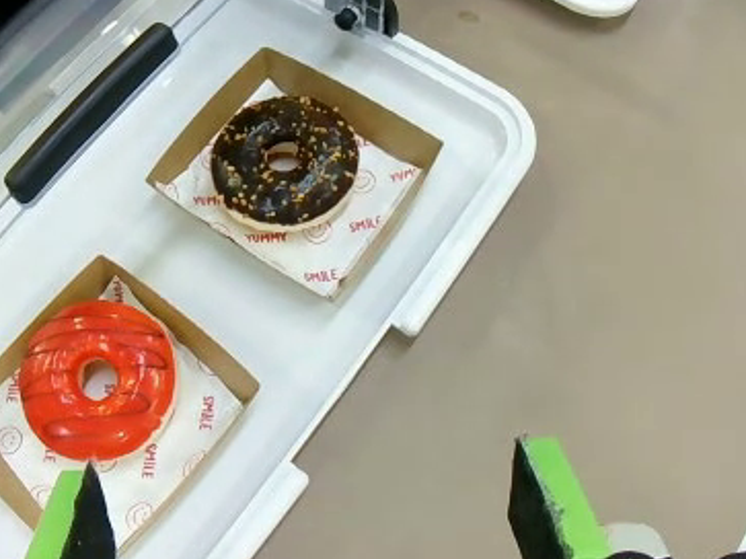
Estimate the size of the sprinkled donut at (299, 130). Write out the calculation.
Physical size ≈ 9.0 cm
Opposite edges: (212, 163), (358, 163)
Size in the image = 358 − 212 = 146 px
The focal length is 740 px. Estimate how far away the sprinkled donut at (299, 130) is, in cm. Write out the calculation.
Depth = focal length × physical size ÷ size in the image = 740 × 9.0 ÷ 146 = 45.6 cm
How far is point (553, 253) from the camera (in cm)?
46.4
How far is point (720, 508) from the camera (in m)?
0.390
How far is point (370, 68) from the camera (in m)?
0.511
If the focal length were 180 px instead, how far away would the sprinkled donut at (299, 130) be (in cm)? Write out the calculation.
Depth = focal length × physical size ÷ size in the image = 180 × 9.0 ÷ 146 = 11.1 cm
